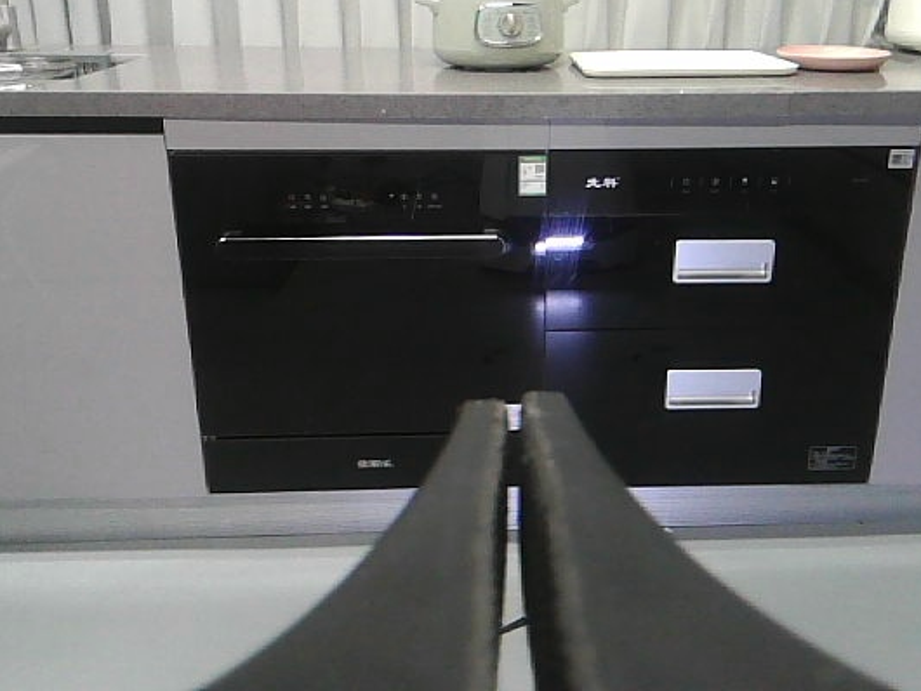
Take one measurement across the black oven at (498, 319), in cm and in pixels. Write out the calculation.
Real size ≈ 117.4 cm
Edges: (189, 320), (891, 318)
Size in the image = √((891 − 189)² + (320 − 318)²) = 702 px
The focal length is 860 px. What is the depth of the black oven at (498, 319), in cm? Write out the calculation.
Distance from the camera = focal length × real size ÷ size in the image = 860 × 117.4 ÷ 702 = 143.8 cm
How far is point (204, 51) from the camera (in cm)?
181.6
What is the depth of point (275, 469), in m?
1.523
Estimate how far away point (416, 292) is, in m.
1.422
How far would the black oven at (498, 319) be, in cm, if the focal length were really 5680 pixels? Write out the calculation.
Distance from the camera = focal length × real size ÷ size in the image = 5680 × 117.4 ÷ 702 = 949.9 cm
